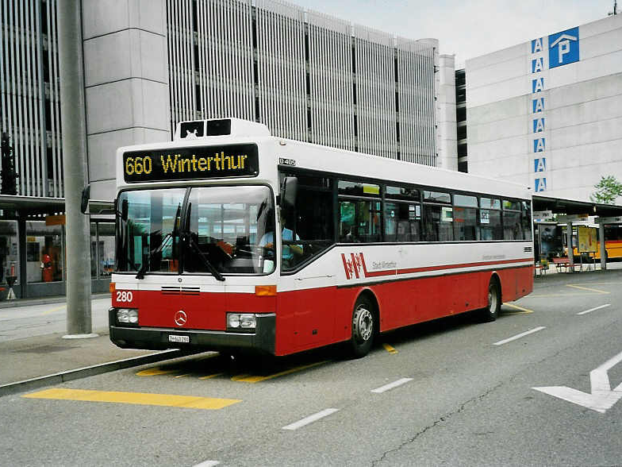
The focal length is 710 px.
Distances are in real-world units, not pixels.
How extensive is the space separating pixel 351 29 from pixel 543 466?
495 cm

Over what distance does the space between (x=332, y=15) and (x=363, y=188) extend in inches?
227

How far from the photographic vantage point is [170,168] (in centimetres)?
920

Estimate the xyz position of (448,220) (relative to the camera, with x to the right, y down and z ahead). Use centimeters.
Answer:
(260, -25, 1332)

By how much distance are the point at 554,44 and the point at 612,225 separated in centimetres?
4855

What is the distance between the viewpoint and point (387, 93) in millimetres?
41233

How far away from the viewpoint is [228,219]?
8707 millimetres

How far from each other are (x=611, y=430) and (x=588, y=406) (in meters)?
0.94

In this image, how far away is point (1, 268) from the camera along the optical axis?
2665cm

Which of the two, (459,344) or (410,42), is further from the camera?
(459,344)

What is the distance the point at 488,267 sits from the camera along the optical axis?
15.0m

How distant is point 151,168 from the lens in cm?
934

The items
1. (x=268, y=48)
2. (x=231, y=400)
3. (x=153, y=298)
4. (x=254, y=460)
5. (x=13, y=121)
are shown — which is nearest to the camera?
(x=254, y=460)

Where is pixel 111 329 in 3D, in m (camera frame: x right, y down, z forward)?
(-2.63, 1.27, 9.33)

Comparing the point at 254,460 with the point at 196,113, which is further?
the point at 196,113

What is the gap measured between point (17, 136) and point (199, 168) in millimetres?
34397

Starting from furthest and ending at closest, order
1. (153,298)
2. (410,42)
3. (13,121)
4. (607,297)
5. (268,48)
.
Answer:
(268,48) → (13,121) → (607,297) → (153,298) → (410,42)

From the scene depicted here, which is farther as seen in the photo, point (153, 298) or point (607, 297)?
point (607, 297)

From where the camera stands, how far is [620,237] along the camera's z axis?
52.6 meters

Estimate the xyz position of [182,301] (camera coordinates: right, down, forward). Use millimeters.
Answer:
(-1602, 848, 8855)

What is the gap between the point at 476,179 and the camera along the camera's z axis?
1481cm

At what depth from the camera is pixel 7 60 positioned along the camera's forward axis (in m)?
38.8

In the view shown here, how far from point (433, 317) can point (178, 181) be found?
5.65 metres
